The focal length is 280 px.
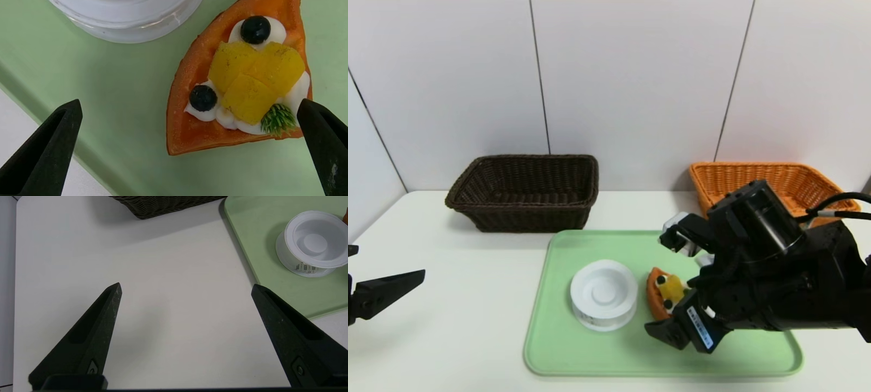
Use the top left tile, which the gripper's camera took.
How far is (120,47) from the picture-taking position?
0.598 ft

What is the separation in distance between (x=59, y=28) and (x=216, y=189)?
5.67 inches

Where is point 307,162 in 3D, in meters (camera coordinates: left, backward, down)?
(-0.084, -0.178, 0.041)

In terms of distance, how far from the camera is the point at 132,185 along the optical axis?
0.179 m

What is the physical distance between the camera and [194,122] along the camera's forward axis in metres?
0.144

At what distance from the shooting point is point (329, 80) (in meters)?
0.180

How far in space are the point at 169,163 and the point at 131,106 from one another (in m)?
0.044

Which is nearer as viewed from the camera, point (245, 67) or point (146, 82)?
point (245, 67)

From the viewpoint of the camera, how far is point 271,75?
0.408ft

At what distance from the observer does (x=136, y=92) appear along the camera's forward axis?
0.594ft

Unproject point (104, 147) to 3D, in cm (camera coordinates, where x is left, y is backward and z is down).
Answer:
(4.5, -18.0, 3.2)

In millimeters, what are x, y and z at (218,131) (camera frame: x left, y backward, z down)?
(-22, -143, 17)

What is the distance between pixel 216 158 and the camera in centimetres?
17.9

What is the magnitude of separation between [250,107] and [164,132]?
6.9cm

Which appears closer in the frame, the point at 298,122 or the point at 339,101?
the point at 298,122

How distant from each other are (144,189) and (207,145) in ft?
0.194

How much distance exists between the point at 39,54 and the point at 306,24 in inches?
6.68

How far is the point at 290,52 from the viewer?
122mm

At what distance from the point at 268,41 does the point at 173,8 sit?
0.050 m

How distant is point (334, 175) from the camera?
90 mm
